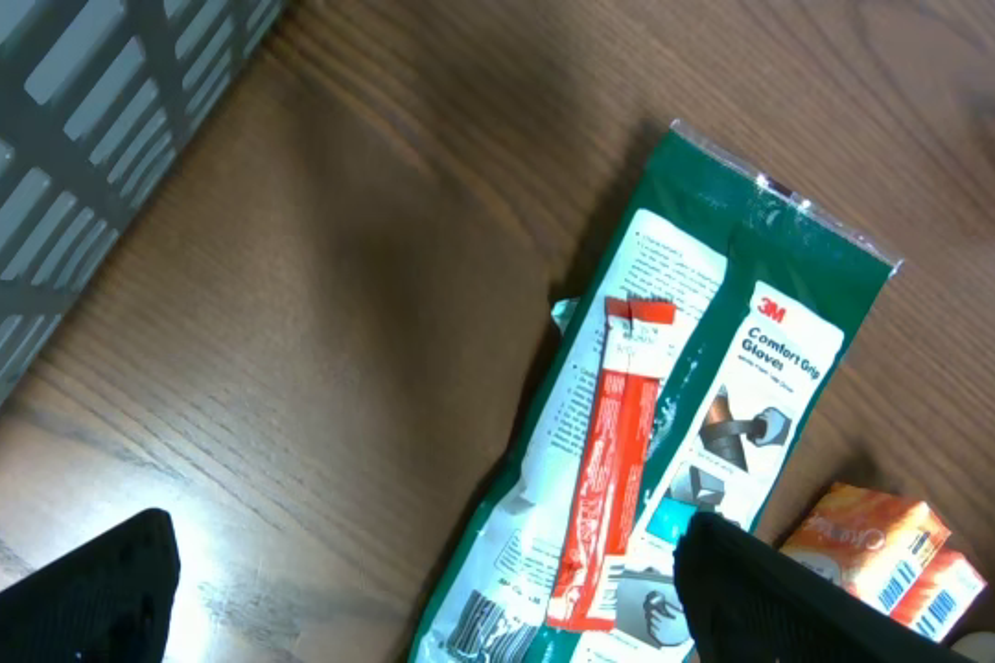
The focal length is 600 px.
In image terms, the vertical direction the package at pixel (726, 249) must move to reach the packet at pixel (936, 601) is down.
Measured against the package, the packet falls to the right in the image.
